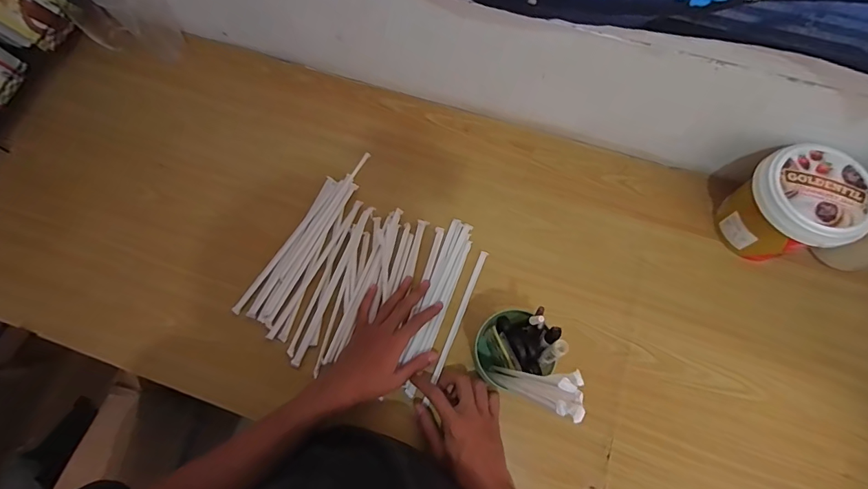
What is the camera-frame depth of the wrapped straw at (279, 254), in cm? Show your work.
Opposite edges: (335, 180), (236, 314)
Actual span parallel to the image plane ≈ 24.9 cm
Apparent span = √((335 − 236)² + (314 − 180)²) = 167 px
Focal length ≈ 410 px
Distance = focal length × actual span / apparent span = 410 × 24.9 / 167 = 61.1 cm
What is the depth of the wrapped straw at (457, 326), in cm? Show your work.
Opposite edges: (485, 251), (433, 383)
Actual span parallel to the image plane ≈ 20.0 cm
Apparent span = √((485 − 433)² + (383 − 251)²) = 142 px
Distance = focal length × actual span / apparent span = 410 × 20.0 / 142 = 57.7 cm
